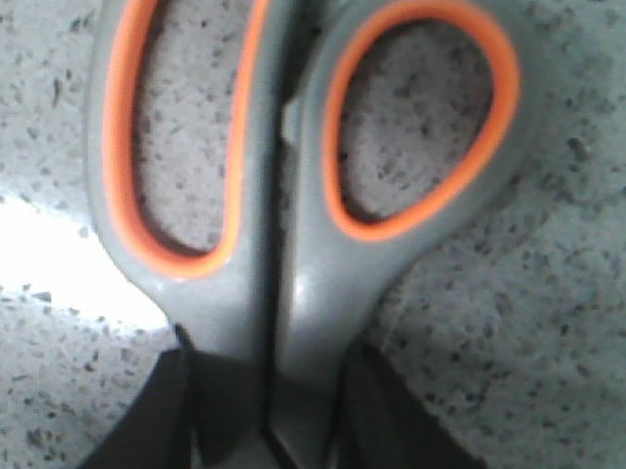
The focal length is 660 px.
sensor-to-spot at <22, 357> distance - 13 cm
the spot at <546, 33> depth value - 13 cm
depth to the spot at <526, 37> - 11 cm
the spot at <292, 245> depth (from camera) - 11 cm
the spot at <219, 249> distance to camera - 11 cm
